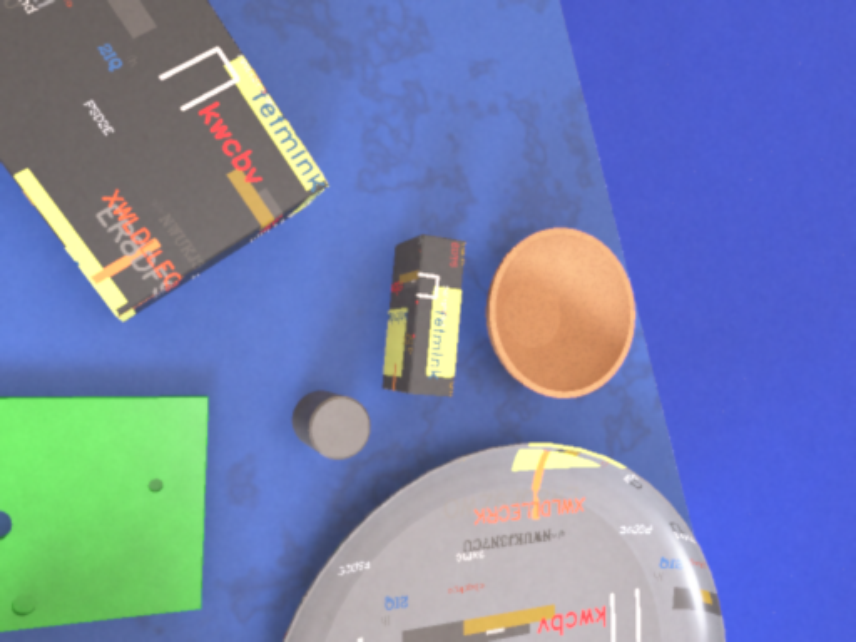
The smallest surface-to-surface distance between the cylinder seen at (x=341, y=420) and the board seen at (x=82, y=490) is 3.8 centimeters.
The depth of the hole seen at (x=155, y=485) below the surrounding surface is 0.5 centimeters.
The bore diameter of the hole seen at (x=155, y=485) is 0.6 centimeters.
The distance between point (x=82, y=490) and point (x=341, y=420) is 10.9 centimeters.
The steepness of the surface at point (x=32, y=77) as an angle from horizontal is 0 degrees.
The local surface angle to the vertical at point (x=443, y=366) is 89 degrees.
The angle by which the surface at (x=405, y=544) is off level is 0 degrees.
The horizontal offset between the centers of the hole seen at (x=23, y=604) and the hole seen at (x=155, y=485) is 6.5 centimeters.
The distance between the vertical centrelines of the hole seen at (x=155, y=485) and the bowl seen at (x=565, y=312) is 20.1 centimeters.
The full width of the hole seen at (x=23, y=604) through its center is 0.9 centimeters.
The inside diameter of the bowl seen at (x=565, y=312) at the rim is 7.8 centimeters.
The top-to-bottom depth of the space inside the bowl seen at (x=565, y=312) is 3.2 centimeters.
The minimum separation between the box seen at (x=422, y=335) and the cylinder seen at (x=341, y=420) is 2.0 centimeters.
